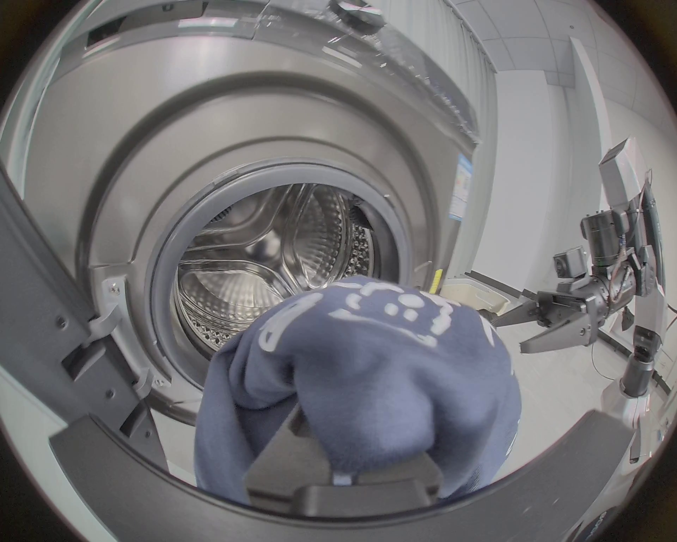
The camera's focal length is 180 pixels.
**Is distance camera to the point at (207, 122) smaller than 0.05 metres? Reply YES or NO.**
NO.

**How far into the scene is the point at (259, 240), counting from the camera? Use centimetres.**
The depth is 40.7 centimetres.

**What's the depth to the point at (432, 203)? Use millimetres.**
About 236 millimetres.

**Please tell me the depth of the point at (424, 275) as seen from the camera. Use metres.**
Roughly 0.298 metres.

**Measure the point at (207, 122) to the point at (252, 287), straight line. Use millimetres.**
Estimated: 412 millimetres.

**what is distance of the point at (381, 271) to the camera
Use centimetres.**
Roughly 28.6 centimetres from the viewpoint.

